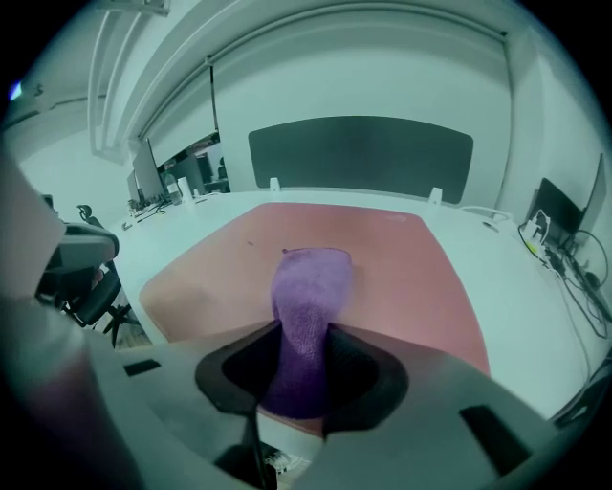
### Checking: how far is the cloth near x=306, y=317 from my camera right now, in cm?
9.7 cm

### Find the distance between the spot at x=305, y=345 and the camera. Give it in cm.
8.4 cm

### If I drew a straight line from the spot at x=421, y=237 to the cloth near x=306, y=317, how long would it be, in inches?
9.6 in

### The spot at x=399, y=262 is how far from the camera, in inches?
6.7 in

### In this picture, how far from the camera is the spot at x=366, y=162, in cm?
39.6 cm

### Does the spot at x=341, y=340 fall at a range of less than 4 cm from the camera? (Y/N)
N

